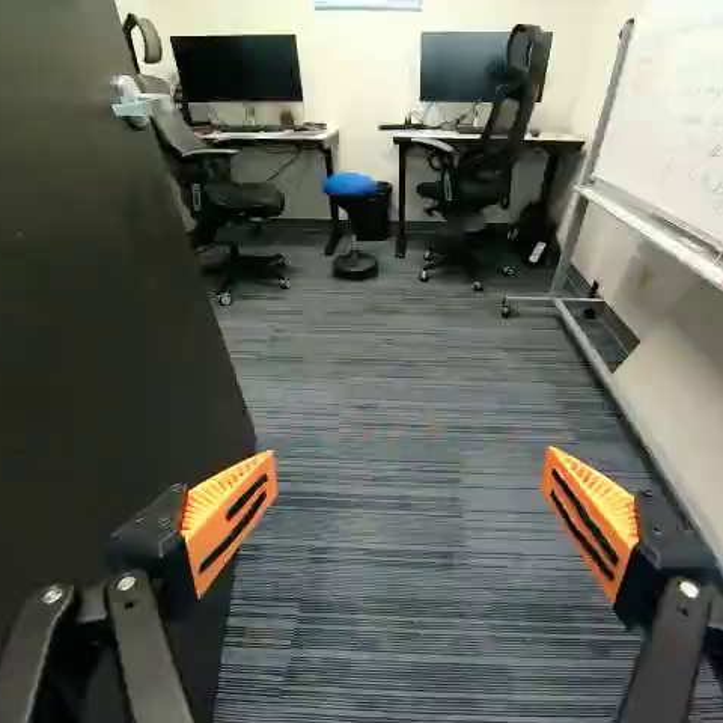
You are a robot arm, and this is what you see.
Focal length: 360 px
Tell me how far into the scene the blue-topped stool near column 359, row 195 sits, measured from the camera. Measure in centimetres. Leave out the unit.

210.4

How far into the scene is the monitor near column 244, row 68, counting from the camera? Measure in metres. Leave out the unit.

2.370

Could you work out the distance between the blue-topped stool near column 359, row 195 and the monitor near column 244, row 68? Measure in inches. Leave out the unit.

50.9

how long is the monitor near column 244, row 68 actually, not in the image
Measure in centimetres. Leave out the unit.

81.4

